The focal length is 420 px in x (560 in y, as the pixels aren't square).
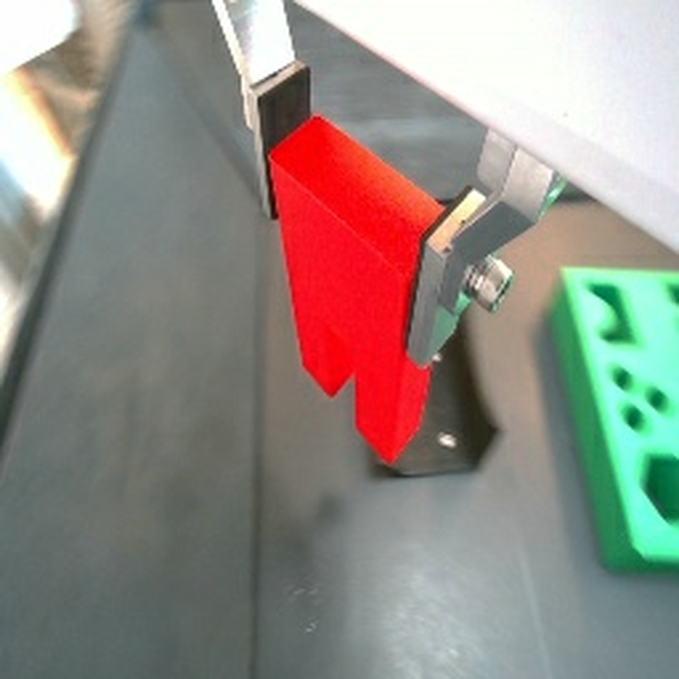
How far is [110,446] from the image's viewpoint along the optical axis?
31.6 cm

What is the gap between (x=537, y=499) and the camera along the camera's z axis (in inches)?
15.85

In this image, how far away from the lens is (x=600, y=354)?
1.357 feet

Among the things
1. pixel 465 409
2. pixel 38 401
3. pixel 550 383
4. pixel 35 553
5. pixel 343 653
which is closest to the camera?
pixel 35 553

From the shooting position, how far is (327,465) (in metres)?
0.419

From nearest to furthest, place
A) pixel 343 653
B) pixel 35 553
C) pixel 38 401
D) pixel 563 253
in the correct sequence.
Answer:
pixel 35 553 < pixel 38 401 < pixel 343 653 < pixel 563 253

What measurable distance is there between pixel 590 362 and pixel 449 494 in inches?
6.82

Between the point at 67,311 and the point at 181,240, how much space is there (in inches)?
5.34

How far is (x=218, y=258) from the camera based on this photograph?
18.42 inches

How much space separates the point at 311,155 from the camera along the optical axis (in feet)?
0.466

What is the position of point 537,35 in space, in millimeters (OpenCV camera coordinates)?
(31, -35, 63)

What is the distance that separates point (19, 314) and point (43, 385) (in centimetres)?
5.3

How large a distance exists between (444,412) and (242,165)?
0.355 metres

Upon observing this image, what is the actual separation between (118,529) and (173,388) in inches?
4.00

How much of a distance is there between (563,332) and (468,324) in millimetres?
126

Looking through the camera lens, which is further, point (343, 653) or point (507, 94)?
point (343, 653)

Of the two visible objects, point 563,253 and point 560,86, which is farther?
point 563,253

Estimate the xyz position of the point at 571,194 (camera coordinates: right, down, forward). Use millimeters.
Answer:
(339, -154, 581)

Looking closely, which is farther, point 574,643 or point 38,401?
point 574,643

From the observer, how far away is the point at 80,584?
273 millimetres

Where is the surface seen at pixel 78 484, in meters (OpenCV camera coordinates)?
(-0.181, 0.078, 0.293)

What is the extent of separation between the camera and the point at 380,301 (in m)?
0.134

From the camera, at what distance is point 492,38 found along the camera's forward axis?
6.8cm
